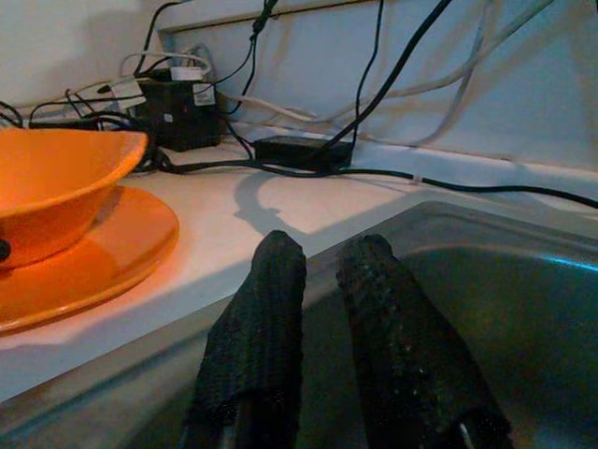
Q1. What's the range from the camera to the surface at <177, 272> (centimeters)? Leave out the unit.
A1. 25.8

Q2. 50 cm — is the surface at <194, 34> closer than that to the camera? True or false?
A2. false

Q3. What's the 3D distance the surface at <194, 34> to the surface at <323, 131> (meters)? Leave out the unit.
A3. 0.356

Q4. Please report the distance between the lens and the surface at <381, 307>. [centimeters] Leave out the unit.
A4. 7.1

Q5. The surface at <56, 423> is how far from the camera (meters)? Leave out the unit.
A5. 0.151

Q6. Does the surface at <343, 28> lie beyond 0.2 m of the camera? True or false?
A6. true

